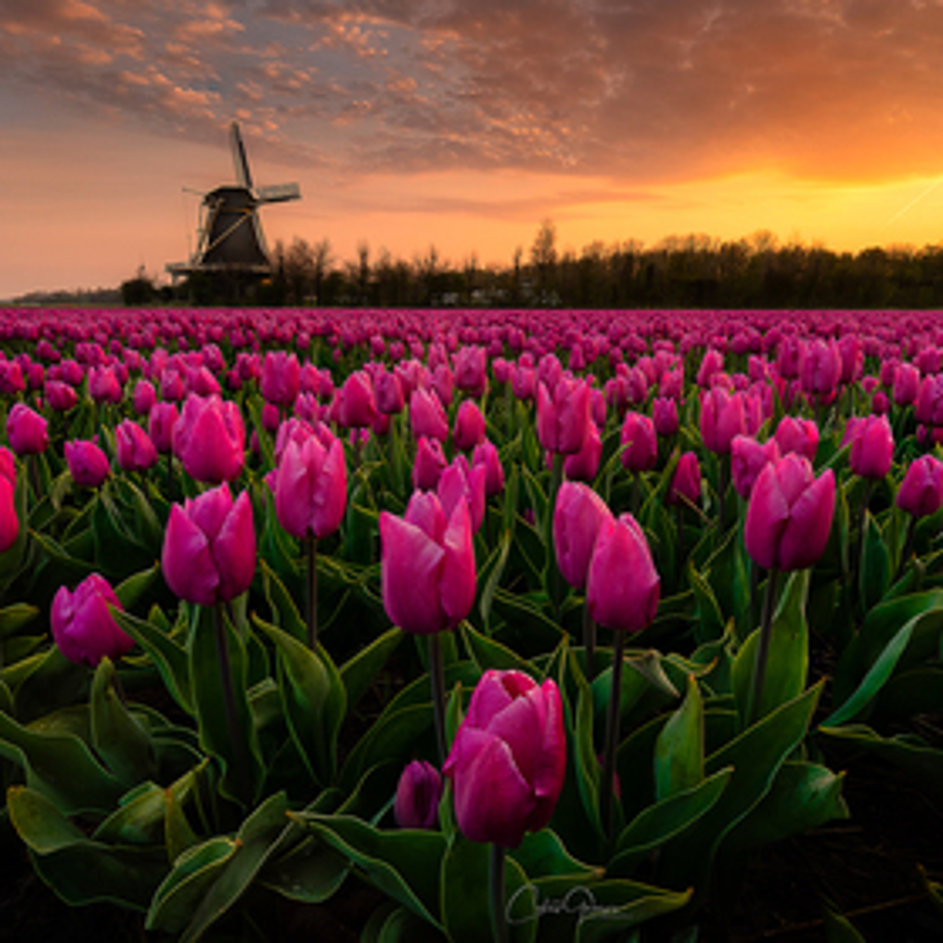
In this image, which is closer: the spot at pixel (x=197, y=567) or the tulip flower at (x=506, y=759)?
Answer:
tulip flower at (x=506, y=759)
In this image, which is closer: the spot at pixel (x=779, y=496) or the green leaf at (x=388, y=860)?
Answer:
green leaf at (x=388, y=860)
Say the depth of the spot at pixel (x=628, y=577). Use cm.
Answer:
42.2
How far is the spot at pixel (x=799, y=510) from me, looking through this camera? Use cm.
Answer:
46.4
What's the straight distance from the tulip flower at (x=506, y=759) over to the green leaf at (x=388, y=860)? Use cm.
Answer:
13.1
